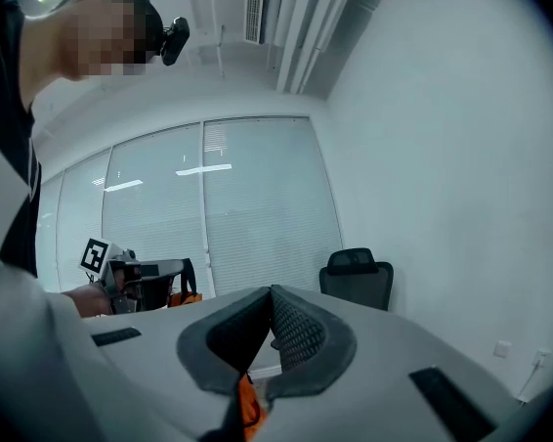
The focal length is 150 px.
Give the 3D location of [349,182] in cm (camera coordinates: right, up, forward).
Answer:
(70.5, 36.6, 131.3)

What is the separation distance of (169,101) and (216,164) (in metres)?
1.131

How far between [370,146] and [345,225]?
0.712m

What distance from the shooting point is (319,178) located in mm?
1291

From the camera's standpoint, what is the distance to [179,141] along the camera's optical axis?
1.140m

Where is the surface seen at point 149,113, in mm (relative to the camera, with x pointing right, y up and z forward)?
(-1439, 1192, 1102)

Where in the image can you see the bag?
(186, 299)

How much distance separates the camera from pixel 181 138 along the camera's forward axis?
114.5 centimetres

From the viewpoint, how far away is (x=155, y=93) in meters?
1.132

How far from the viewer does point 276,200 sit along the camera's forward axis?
1.201m

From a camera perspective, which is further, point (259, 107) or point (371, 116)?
point (259, 107)

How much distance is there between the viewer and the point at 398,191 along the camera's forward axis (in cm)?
86.0

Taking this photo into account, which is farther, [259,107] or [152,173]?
[259,107]

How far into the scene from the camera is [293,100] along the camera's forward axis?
136.6cm

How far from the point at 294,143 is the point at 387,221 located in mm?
1069

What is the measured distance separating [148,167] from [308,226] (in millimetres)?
1569

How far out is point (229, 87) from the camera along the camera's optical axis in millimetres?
1267

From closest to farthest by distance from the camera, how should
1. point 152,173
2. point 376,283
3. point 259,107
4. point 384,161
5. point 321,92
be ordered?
point 376,283, point 384,161, point 152,173, point 259,107, point 321,92
